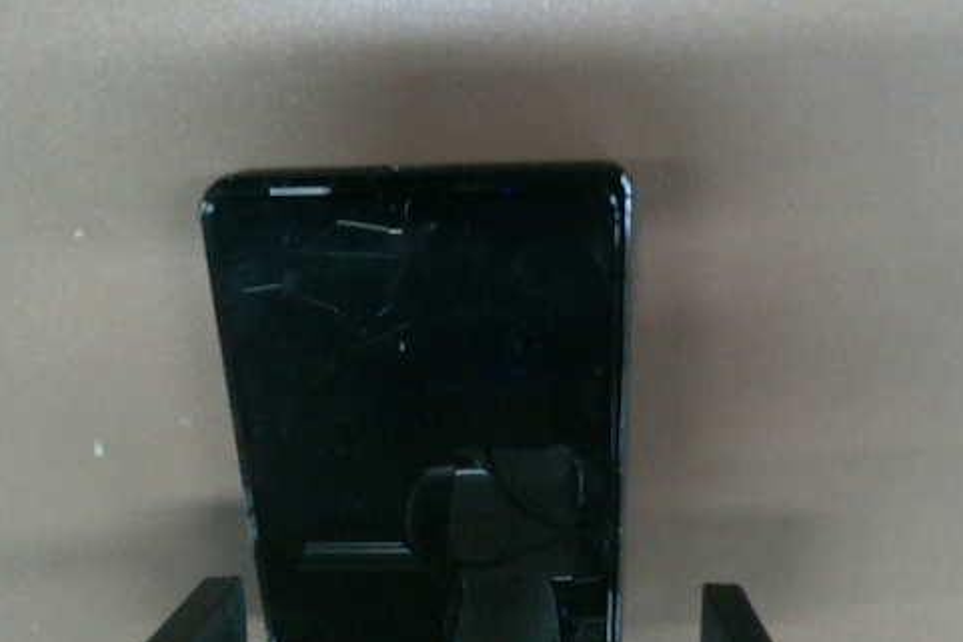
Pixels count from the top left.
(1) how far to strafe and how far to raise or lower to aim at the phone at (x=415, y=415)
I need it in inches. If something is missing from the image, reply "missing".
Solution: 0.3 in to the left, then 1.9 in up
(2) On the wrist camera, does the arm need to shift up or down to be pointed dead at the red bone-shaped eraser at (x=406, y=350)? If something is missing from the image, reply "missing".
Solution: missing
